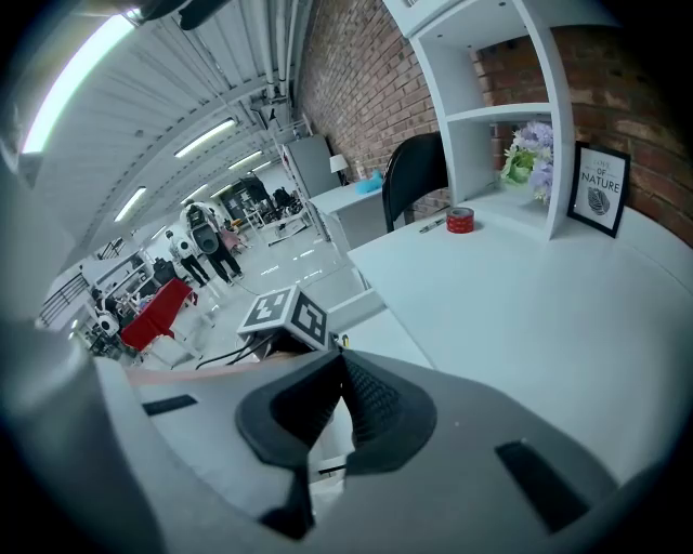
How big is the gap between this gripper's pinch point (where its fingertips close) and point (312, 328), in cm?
7.0

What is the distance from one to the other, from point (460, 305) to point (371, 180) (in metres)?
1.104

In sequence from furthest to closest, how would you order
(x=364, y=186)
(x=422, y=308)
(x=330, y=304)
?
1. (x=330, y=304)
2. (x=364, y=186)
3. (x=422, y=308)

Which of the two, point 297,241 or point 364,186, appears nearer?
point 364,186

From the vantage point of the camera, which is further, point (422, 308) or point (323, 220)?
point (323, 220)

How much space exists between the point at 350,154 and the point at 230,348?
2.396 metres

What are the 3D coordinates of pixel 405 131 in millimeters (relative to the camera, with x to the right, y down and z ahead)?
(348, -820, 743)

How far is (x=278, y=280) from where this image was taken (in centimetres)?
206.6

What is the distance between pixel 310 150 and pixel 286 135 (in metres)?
0.837

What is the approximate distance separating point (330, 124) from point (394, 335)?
2232 millimetres

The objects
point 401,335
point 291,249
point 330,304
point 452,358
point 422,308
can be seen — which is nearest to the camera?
point 452,358

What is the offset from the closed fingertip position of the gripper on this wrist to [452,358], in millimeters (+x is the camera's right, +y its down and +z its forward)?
(128, 46, 48)

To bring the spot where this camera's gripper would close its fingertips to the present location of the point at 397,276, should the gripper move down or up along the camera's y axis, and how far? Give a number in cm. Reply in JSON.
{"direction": "up", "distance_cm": 4.5}

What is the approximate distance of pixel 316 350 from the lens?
0.523 ft

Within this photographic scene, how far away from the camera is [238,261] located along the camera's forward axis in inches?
139.19

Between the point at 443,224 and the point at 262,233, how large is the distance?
15.164 feet

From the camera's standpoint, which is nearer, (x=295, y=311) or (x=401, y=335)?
(x=295, y=311)

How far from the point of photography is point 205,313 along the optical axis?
2132 mm

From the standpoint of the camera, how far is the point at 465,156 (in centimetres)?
34.0

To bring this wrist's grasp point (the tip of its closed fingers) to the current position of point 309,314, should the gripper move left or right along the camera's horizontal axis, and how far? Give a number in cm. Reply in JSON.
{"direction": "left", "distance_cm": 3.4}

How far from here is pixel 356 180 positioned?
1746 millimetres

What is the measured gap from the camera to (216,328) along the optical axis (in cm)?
170.5

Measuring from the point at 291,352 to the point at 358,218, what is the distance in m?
0.957

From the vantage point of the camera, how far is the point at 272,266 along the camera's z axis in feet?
8.297

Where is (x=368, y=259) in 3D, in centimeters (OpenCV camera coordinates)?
(5.2, -2.9, 36.3)

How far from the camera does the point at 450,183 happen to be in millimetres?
390

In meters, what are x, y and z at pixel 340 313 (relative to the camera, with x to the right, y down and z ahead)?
(-0.015, 0.116, 0.452)
